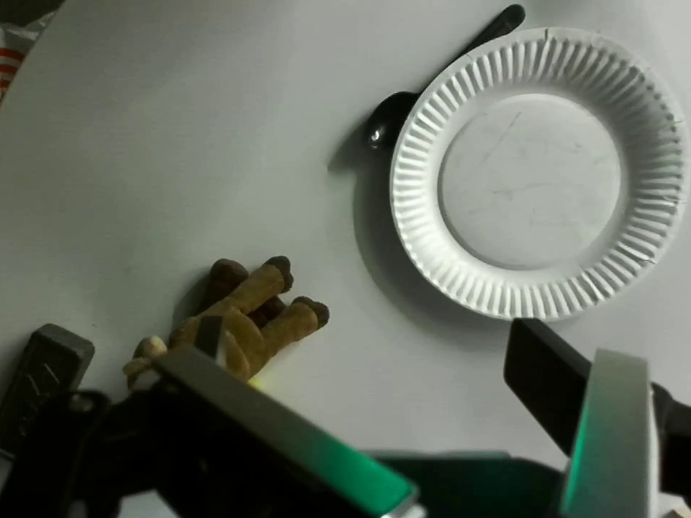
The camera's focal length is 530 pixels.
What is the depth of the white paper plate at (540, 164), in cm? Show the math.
Real size ≈ 22.3 cm
Opposite edges: (391, 174), (688, 174)
Size in the image = 688 - 391 = 297 px
Distance = focal length * real size / size in the image = 530 * 22.3 / 297 = 39.8 cm
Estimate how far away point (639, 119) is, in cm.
40.5
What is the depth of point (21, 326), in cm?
49.2
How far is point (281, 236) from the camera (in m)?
0.46
